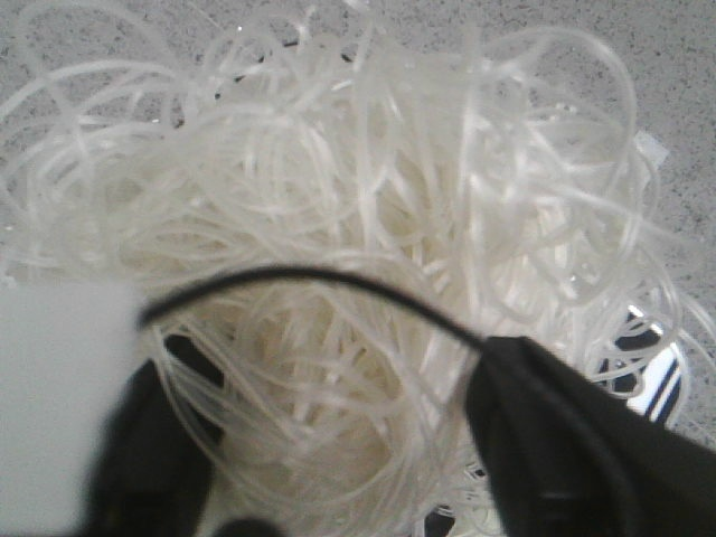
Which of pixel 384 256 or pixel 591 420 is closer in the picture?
pixel 591 420

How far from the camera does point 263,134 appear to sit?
12.5 centimetres

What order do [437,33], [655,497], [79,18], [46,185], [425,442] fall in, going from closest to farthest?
[655,497] < [425,442] < [46,185] < [79,18] < [437,33]

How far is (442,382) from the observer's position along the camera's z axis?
0.375ft

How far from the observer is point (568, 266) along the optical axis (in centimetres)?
14.0

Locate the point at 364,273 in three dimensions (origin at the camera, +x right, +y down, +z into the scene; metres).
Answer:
(0.001, 0.006, 0.119)

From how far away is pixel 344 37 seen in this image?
26.1 cm

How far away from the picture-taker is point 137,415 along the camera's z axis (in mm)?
88

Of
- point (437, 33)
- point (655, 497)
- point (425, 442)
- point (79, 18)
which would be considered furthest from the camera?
point (437, 33)

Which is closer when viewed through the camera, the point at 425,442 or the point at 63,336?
the point at 63,336

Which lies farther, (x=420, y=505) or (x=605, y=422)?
(x=420, y=505)

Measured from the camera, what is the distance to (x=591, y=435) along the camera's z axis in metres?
0.079

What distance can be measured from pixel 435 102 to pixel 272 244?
49 mm

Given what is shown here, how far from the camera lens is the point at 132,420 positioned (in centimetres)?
8.7

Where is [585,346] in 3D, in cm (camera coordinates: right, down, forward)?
(5.9, 2.7, 14.5)

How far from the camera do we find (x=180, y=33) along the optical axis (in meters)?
0.245

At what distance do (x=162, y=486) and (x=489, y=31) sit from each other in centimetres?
26.0

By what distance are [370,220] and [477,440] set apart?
4.9cm

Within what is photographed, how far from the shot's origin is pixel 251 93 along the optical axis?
136 millimetres

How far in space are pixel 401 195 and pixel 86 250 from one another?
73mm

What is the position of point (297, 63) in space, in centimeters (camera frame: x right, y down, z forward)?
(-1.5, -4.4, 13.3)

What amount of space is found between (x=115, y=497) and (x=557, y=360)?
7.2 cm

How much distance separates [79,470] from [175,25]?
21.7cm
